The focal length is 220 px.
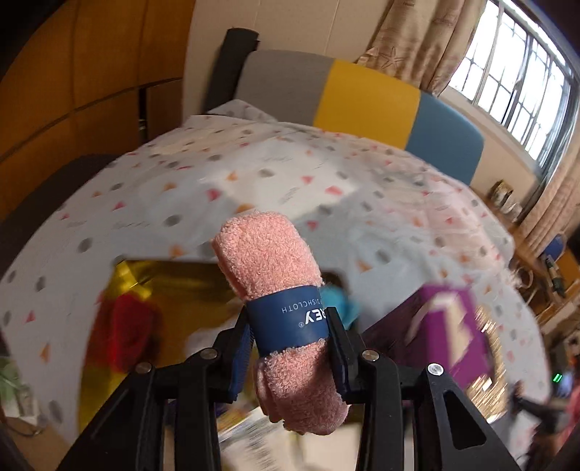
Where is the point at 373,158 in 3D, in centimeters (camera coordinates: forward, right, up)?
(70.6, 30.5, 33.7)

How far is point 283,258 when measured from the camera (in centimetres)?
11.2

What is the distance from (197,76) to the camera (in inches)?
36.90

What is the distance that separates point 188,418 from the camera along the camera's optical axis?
0.045 m

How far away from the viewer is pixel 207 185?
406 mm

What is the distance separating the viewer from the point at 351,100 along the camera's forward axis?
2.295ft

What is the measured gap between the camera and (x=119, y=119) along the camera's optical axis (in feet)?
2.212

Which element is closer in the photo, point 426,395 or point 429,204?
point 426,395

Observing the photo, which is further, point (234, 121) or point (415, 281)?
point (234, 121)

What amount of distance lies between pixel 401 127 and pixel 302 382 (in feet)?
3.091

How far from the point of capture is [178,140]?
23.27 inches

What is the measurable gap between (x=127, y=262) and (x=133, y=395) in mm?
220

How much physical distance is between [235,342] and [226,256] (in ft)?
0.152

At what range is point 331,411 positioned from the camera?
86mm

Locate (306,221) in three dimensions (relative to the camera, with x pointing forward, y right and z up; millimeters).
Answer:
(394, 32, 57)

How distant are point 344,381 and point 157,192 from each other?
0.433 metres

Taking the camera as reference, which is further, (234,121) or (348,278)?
(234,121)

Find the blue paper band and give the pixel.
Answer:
(290, 319)

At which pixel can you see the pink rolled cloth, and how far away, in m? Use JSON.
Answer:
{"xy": [276, 290], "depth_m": 0.105}
